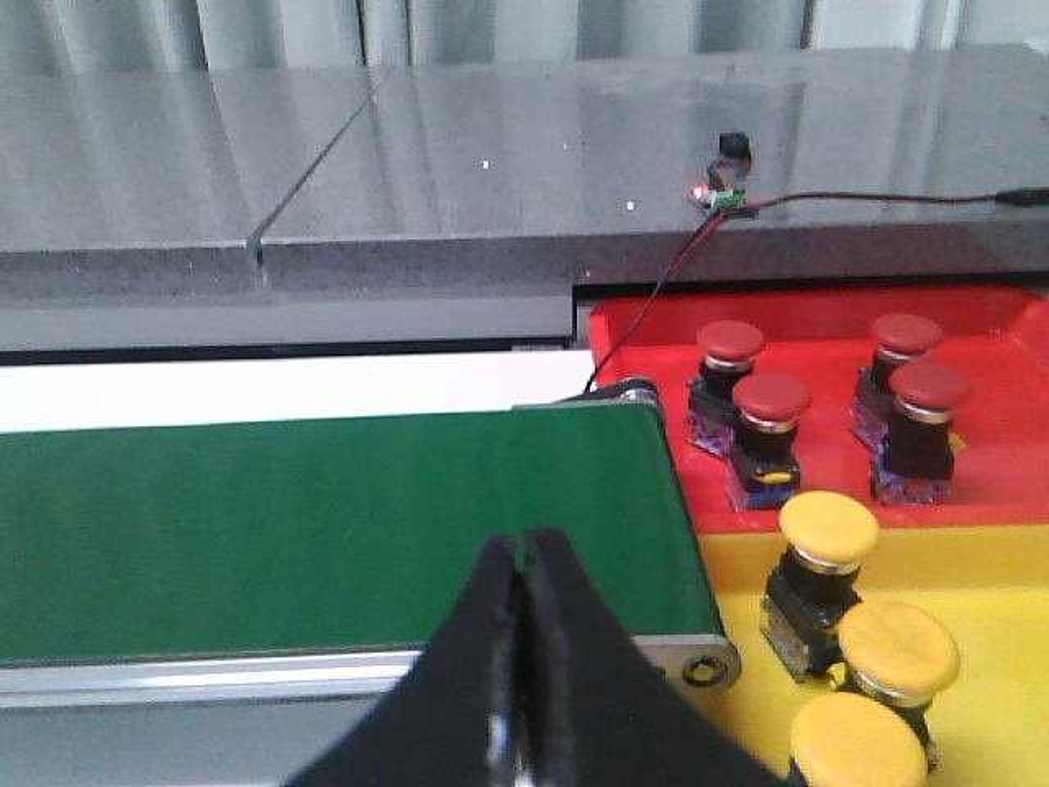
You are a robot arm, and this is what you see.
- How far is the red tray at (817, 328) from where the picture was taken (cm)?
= 60.1
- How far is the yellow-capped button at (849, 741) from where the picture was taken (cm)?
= 24.5
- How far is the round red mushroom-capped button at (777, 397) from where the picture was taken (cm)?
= 40.5
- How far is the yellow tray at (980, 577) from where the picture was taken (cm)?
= 39.2
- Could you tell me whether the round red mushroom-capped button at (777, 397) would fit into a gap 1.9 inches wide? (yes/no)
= Yes
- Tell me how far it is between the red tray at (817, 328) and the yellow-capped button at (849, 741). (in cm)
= 40.3
